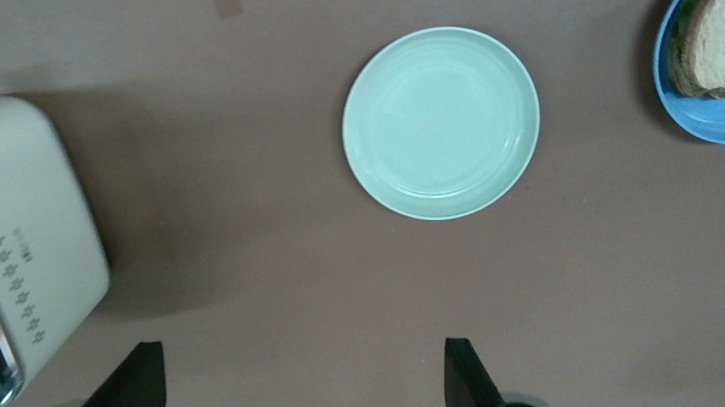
> Approach-axis distance from fingertips to the toaster, please. In centimetres, please.
23.3 cm
> Could you work out how far sideways the hand needs to shift to line up with the toaster, in centimetres?
left 26.3 cm
> I'm aiming for the empty mint-green plate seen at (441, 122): left or right from here?
right
